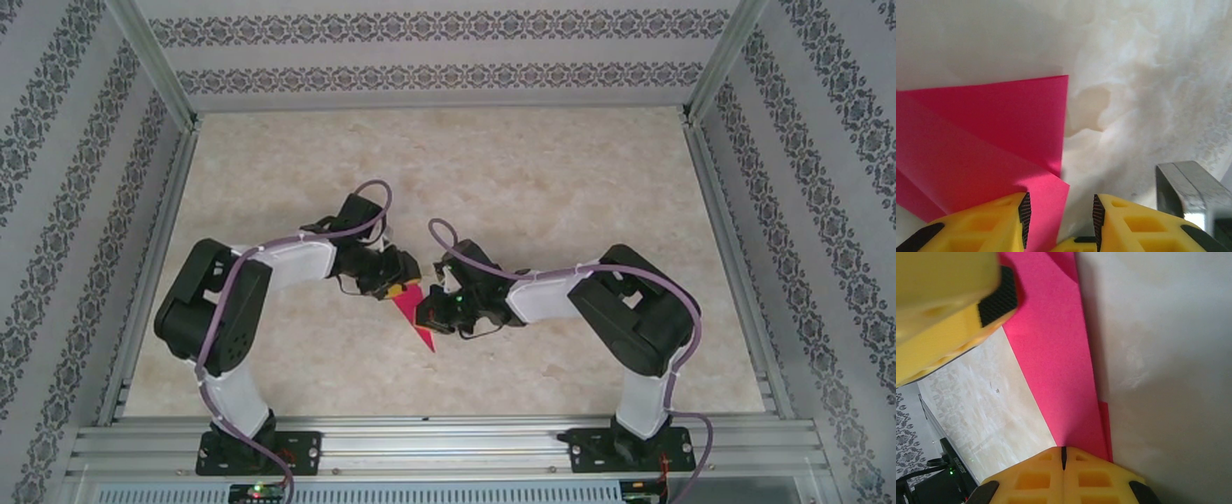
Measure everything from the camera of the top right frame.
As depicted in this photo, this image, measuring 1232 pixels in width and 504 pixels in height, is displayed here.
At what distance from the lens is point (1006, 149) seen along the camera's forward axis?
8.3 cm

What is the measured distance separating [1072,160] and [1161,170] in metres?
0.052

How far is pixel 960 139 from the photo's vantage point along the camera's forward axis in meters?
0.070

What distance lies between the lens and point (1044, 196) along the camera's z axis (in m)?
0.109

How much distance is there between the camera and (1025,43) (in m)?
0.072

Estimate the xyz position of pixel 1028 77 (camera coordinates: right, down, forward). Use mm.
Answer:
(-12, -19, 78)

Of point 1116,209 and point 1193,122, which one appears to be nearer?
point 1116,209

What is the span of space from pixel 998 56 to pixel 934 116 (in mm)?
28

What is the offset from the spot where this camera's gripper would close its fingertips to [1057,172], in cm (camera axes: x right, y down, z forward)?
(-0.2, -1.1, 1.6)

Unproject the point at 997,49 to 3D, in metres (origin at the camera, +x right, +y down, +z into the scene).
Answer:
(-0.021, -0.026, 0.067)

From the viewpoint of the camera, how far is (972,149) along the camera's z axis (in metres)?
0.074

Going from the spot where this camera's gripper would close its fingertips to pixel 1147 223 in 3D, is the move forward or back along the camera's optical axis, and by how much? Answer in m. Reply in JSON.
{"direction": "back", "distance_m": 0.023}

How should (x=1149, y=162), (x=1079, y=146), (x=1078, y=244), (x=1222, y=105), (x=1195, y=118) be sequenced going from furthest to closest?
(x=1222, y=105) > (x=1195, y=118) > (x=1149, y=162) > (x=1078, y=244) > (x=1079, y=146)

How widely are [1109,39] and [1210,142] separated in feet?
0.924

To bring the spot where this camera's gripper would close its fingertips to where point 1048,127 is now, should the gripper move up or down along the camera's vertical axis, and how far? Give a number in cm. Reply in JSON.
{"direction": "up", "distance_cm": 3.4}

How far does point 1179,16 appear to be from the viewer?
4.75 inches

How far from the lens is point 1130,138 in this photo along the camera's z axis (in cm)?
14.6

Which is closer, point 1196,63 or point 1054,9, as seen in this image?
point 1054,9

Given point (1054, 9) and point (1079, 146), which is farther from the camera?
point (1079, 146)

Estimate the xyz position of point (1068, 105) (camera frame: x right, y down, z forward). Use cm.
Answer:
(0.4, -1.0, 9.7)

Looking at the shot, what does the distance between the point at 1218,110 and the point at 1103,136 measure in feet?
0.702

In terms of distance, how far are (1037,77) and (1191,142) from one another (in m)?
0.228

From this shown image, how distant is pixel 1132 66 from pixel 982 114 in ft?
0.277

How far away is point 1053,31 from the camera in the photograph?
0.077m

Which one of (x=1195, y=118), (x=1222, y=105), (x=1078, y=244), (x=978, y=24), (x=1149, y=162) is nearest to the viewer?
(x=978, y=24)

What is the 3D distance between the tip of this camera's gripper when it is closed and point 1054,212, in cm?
3.3

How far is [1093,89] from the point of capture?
0.102m
